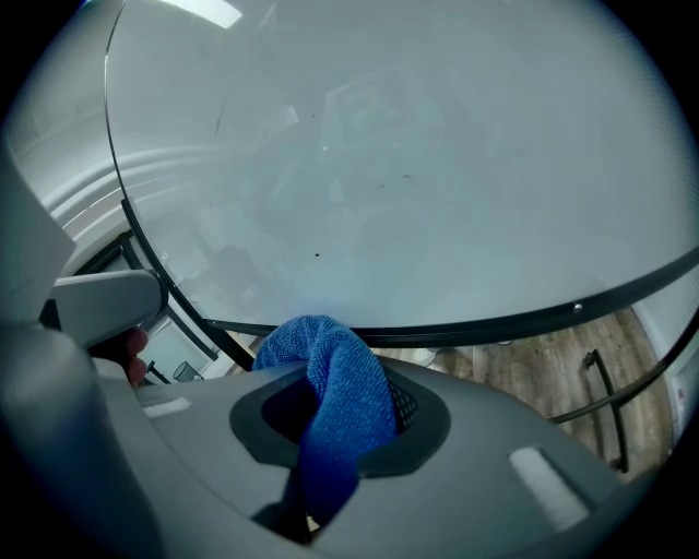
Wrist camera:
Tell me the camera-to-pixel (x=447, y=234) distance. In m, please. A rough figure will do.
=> I'd say 0.08 m.
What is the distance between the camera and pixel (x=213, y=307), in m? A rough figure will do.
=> Its depth is about 0.23 m.
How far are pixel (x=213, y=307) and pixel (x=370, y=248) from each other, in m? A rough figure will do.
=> My estimate is 0.28 m.
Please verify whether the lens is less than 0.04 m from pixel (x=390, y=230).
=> nope
